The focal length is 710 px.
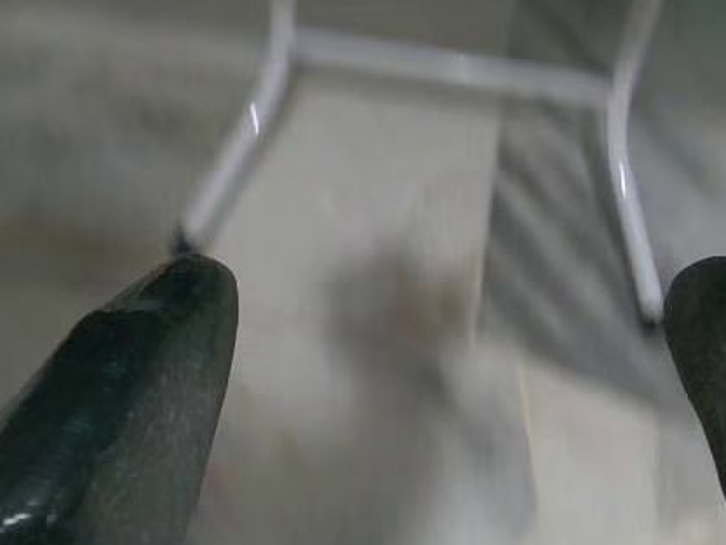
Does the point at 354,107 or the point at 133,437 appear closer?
the point at 133,437

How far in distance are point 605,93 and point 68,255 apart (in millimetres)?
619

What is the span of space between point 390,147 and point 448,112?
86mm

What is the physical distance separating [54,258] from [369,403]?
405 millimetres

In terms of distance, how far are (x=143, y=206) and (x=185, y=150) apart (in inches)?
3.23

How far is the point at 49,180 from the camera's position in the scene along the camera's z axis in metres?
0.852

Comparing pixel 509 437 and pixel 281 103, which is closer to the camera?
pixel 509 437

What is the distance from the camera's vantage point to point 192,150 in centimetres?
84.5

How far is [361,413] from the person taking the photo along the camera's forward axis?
2.356 feet

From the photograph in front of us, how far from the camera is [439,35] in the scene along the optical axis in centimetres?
89.0

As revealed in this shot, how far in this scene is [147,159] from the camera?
84.6 centimetres

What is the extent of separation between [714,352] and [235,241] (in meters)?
0.740

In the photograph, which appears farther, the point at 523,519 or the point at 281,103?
the point at 281,103

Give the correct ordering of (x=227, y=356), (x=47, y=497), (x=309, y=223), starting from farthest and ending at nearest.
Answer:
(x=309, y=223), (x=227, y=356), (x=47, y=497)

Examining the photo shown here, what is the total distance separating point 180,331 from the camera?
7.7 centimetres

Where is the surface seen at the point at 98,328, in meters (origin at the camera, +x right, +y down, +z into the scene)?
(-0.027, 0.006, 0.075)

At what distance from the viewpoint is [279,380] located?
736 millimetres

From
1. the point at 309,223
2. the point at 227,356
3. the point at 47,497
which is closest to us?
the point at 47,497

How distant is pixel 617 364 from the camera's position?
73.2cm

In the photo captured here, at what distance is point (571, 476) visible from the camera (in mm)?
690

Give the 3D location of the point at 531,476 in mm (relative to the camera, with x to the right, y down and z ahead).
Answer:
(166, 200, 691)

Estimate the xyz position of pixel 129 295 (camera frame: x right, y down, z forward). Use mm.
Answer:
(-28, 3, 85)

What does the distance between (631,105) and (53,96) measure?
713 millimetres
